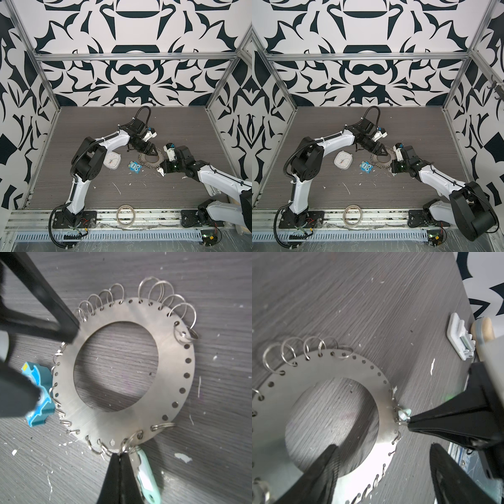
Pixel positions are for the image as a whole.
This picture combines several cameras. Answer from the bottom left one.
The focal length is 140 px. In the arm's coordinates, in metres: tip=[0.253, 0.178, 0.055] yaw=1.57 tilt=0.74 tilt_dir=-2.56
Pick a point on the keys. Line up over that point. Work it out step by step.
Keys: pixel (142, 470)
Going straight down, the gripper lands at: (126, 453)
Error right in the image: about 0.008 m
Error up in the image: about -0.015 m
Image right, in the arm's axes = (cos(yaw), sin(yaw)) = (cos(1.57), sin(1.57)) = (0.001, 1.000)
Image up, in the arm's axes = (-sin(yaw), cos(yaw)) = (-1.000, 0.001)
Move = error right * image right + error up * image up = 0.008 * (0.001, 1.000) + (-0.015) * (-1.000, 0.001) = (0.015, 0.008) m
New position = tip + move = (0.253, 0.178) + (0.015, 0.008) = (0.268, 0.186) m
Distance to move = sqrt(0.015^2 + 0.008^2) = 0.017 m
Already lined up (within 0.02 m)? 0.017 < 0.02, so yes
